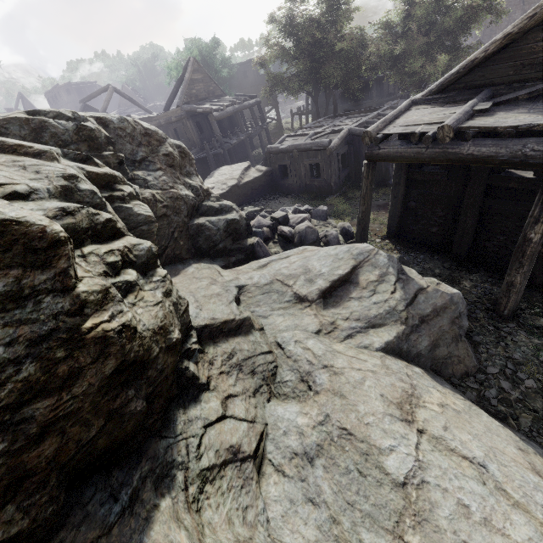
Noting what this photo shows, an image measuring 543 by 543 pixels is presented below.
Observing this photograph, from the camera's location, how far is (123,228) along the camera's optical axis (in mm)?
4457

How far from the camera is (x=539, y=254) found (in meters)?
7.72

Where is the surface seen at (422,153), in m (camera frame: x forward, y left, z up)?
(7.22, -4.01, 3.13)

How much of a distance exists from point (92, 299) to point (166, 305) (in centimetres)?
149

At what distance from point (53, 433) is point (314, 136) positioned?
59.8 ft

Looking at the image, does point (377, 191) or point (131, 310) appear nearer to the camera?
point (131, 310)

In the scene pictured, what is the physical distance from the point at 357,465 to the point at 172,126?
80.2 ft

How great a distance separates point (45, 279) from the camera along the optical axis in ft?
7.58

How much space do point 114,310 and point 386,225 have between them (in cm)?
1203

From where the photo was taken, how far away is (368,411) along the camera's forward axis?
427 centimetres

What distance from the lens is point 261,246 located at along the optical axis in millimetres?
10383

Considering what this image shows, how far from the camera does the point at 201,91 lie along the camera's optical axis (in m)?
23.2

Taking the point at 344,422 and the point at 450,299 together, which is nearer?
the point at 344,422

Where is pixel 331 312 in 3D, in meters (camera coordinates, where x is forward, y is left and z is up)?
(6.62, -1.46, -1.00)

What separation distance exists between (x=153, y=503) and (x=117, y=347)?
190 centimetres

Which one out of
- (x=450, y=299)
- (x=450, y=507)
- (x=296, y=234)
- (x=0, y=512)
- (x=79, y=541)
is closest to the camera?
(x=0, y=512)

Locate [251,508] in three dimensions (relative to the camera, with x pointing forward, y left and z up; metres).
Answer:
(3.47, 0.26, -3.03)

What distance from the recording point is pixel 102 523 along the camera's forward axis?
8.91 ft

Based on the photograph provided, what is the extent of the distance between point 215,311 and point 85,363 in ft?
11.1

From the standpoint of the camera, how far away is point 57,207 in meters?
3.15

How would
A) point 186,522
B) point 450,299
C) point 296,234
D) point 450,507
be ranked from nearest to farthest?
1. point 186,522
2. point 450,507
3. point 450,299
4. point 296,234

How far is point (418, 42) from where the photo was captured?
1928cm

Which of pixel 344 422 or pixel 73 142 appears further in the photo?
pixel 73 142
